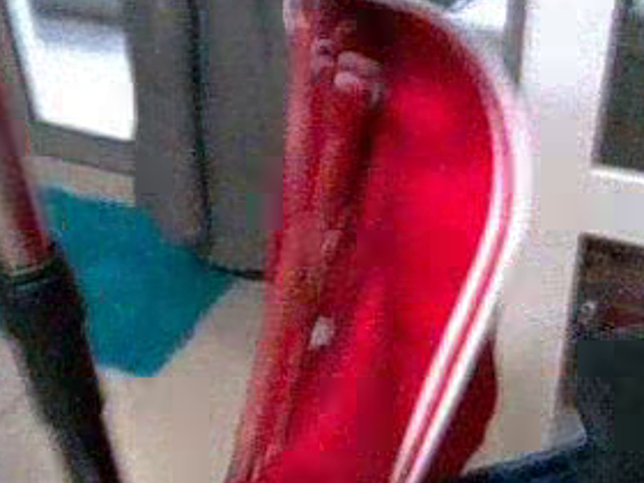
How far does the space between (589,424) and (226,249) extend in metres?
1.157

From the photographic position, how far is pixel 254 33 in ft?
3.408

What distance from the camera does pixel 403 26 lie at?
258 millimetres

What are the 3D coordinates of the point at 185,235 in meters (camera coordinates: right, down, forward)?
(-0.184, -0.007, 1.229)

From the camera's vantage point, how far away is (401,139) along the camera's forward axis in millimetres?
264

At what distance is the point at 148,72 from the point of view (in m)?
1.127

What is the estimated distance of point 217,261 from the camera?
1280 mm

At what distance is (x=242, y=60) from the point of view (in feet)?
3.489

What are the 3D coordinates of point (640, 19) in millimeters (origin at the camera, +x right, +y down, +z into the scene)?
(232, -162, 708)

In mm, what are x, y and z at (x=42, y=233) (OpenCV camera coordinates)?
(-94, -3, 303)

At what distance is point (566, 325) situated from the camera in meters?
0.810

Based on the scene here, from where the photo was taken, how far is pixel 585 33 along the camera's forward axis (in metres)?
0.649

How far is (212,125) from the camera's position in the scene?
3.731 feet
